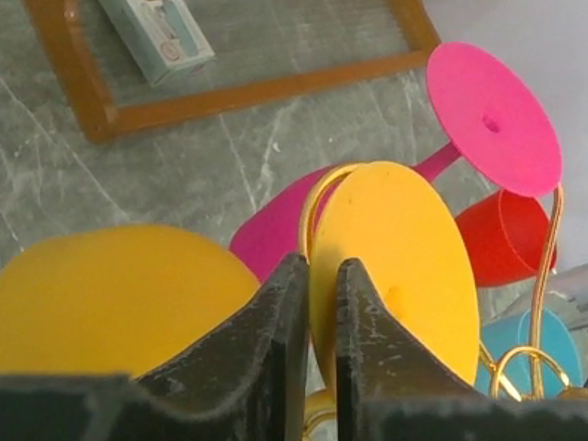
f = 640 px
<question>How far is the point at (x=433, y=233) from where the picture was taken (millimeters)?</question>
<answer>179 mm.</answer>
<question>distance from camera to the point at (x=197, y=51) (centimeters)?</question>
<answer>53.6 cm.</answer>
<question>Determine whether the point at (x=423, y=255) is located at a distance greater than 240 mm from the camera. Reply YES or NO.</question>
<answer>NO.</answer>
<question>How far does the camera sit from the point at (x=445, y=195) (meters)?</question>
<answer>0.761 m.</answer>
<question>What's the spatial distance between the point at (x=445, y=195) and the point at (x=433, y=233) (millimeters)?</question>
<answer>601 mm.</answer>
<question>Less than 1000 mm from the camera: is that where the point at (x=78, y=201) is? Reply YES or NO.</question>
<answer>YES.</answer>
